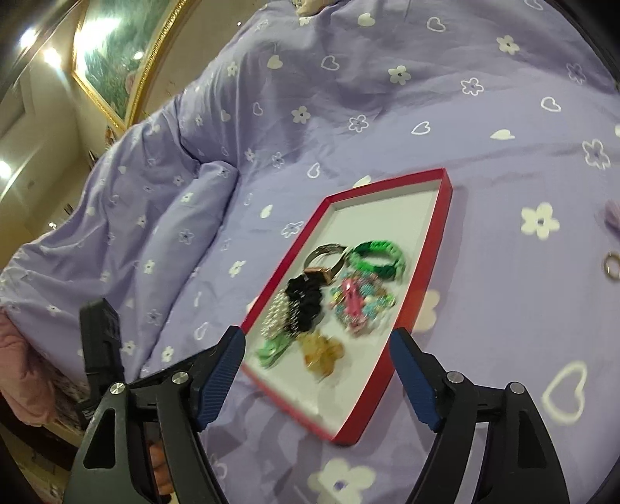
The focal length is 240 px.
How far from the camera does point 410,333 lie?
17.1 cm

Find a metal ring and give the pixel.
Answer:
[611,267]

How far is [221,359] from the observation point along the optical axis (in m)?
0.086

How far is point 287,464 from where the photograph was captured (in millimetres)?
132

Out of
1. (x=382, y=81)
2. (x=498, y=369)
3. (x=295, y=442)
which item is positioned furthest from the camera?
(x=382, y=81)

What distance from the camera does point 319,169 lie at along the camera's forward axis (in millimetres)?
462

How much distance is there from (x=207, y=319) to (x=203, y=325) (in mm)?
15

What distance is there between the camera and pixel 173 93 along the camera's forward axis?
761 mm

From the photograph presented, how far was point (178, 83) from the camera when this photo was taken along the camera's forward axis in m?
0.722

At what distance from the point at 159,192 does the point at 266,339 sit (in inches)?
30.46

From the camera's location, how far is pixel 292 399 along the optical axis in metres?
0.202

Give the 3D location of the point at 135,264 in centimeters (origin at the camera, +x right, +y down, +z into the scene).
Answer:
(-59.3, -0.4, 62.6)

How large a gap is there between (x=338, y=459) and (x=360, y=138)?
47.7 centimetres

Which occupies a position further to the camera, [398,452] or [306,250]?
[306,250]

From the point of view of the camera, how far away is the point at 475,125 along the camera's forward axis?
0.241 meters

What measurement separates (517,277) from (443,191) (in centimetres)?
12.0

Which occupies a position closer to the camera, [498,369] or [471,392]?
[471,392]

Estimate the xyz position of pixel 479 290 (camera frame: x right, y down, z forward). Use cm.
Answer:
(12.9, 1.9, 15.5)
